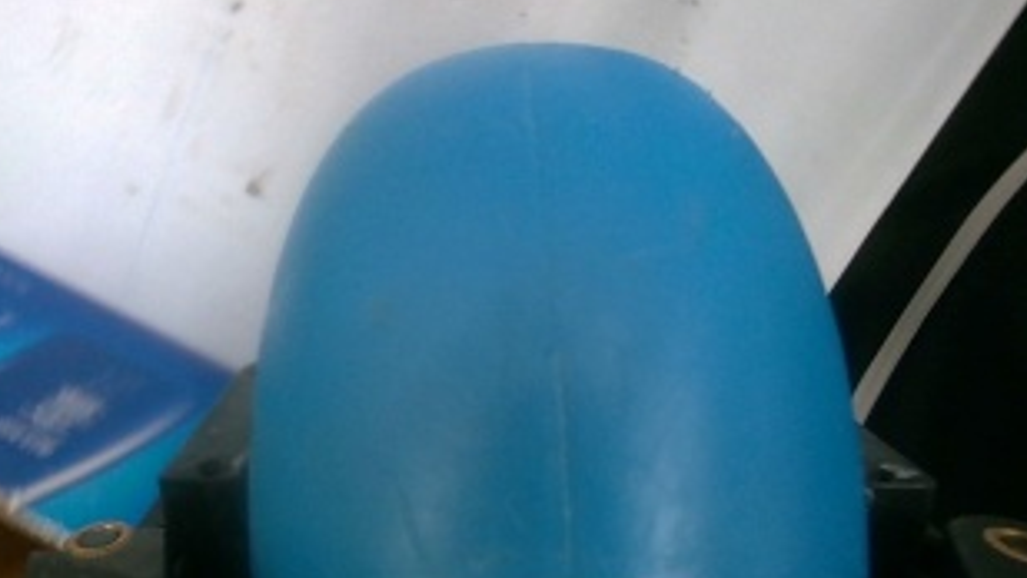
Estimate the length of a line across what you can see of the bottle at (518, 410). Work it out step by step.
True size ~ 6.1 cm
Edges: (254, 410), (849, 410)
Apparent size = 849 - 254 = 595 px
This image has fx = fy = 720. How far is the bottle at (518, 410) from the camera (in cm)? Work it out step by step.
Depth = focal length * true size / apparent size = 720 * 6.1 / 595 = 7.4 cm
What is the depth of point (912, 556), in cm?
7.9
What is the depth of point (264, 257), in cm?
34.0
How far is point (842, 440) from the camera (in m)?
0.072
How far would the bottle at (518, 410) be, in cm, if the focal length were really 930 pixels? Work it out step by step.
Depth = focal length * true size / apparent size = 930 * 6.1 / 595 = 9.5 cm
